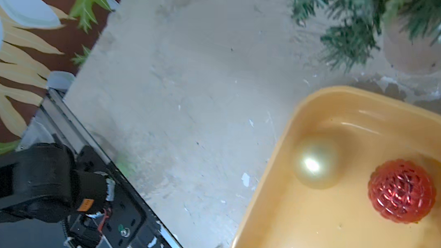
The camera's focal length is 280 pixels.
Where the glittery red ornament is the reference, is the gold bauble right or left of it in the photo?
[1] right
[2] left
[2]
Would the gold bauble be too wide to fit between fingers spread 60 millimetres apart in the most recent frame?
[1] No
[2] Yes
[1]
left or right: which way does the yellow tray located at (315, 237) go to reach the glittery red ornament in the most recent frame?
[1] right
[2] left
[1]
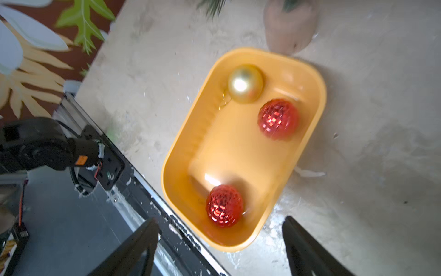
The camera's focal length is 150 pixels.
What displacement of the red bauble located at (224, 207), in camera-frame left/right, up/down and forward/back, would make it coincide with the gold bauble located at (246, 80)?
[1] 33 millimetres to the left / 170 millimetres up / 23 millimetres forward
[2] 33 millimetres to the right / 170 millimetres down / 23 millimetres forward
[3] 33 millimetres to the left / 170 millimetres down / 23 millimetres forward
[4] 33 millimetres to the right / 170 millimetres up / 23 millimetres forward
[4]
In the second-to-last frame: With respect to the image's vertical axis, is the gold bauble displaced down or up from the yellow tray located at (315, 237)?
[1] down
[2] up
[2]
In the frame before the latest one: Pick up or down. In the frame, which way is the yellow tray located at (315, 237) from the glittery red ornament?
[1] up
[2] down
[2]
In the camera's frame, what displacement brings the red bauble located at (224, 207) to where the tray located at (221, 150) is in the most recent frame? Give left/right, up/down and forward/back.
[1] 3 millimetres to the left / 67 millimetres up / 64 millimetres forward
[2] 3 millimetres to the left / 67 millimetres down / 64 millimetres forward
[1]
